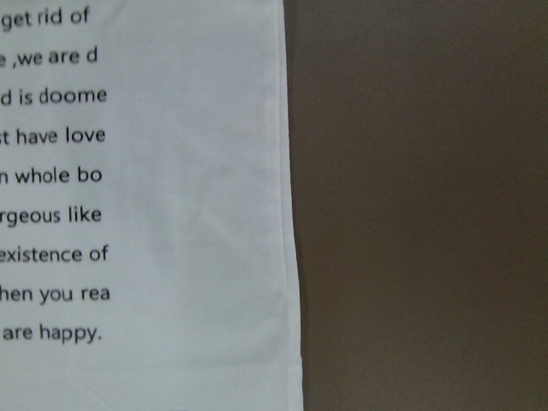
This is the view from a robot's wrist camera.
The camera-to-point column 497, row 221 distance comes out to 20.5 cm.
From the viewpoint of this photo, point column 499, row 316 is 20.6 cm away.
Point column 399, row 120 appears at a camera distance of 21.2 cm.
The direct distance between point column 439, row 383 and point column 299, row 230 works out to 11.0 cm.
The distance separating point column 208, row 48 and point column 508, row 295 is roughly 20.7 cm.
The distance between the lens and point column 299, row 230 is 21.5 cm.
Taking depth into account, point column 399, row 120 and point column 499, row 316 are 11.5 cm apart.
